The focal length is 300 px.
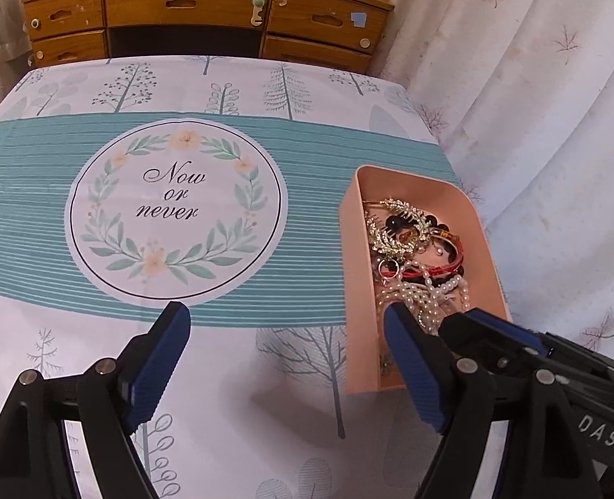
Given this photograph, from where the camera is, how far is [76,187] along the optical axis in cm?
21.7

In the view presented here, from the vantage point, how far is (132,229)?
216 millimetres

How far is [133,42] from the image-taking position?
64.1cm

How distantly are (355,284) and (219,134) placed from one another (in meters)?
0.208

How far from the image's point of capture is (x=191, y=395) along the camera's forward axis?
0.173m

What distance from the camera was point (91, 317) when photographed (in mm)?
175

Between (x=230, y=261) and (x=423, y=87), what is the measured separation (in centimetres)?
60.5

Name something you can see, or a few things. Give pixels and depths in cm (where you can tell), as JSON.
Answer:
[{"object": "table", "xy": [52, 226], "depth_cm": 19.4}, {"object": "white curtain", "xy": [564, 85]}]

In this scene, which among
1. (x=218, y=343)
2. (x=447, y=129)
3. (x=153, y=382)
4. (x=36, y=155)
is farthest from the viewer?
(x=447, y=129)

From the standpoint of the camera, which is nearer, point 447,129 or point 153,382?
point 153,382

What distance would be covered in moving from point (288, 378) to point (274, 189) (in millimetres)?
165

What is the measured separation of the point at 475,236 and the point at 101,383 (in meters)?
0.296

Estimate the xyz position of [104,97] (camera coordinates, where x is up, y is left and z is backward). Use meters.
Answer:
(0.188, 0.257, -0.279)

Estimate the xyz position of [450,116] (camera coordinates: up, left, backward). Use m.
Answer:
(0.286, -0.323, -0.563)

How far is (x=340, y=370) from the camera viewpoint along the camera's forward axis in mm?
207

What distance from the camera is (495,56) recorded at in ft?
1.251

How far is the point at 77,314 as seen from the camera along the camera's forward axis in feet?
0.563

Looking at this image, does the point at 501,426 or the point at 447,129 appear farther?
the point at 447,129
